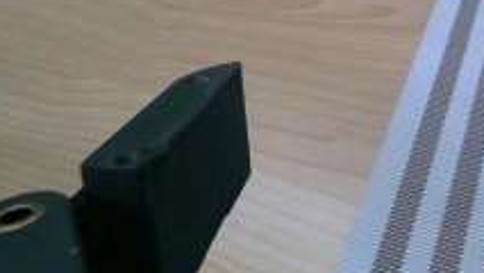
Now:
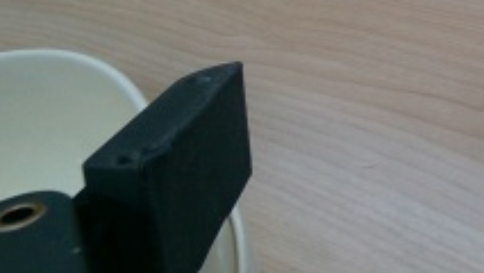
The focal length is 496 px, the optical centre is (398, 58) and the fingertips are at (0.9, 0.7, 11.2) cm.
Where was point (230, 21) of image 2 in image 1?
[83, 64]
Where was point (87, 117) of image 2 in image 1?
out of view
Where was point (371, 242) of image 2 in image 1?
out of view
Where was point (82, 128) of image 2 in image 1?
out of view
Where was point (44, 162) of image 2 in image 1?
out of view
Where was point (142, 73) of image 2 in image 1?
out of view
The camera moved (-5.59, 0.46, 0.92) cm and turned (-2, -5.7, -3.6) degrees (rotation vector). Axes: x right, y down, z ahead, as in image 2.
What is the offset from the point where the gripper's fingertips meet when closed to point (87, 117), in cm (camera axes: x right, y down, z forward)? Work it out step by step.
Same point in image 1: out of view, so can't triangulate
Depth by eye: about 14.0 cm
Right of the camera = (x - centre x) * depth / focal length = (87 - 398) * 14.0 / 496 = -8.8 cm
Down from the camera = (y - centre y) * depth / focal length = (117 - 58) * 14.0 / 496 = 1.7 cm
Offset = (right, down, depth) - fingertips = (-8.8, 1.7, 14.0) - (0.9, 0.7, 11.2) = (-9.7, 1.0, 2.8) cm
If I closed now, would that point be between the fingertips? no
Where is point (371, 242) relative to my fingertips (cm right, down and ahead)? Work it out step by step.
Same point in image 1: out of view, so can't triangulate
Depth by eye: about 20.6 cm
Right of the camera = (x - centre x) * depth / focal length = (371 - 398) * 20.6 / 496 = -1.1 cm
Down from the camera = (y - centre y) * depth / focal length = (242 - 58) * 20.6 / 496 = 7.6 cm
Offset = (right, down, depth) - fingertips = (-1.1, 7.6, 20.6) - (0.9, 0.7, 11.2) = (-2.0, 6.9, 9.4) cm
If I closed now, would that point be between the fingertips? no
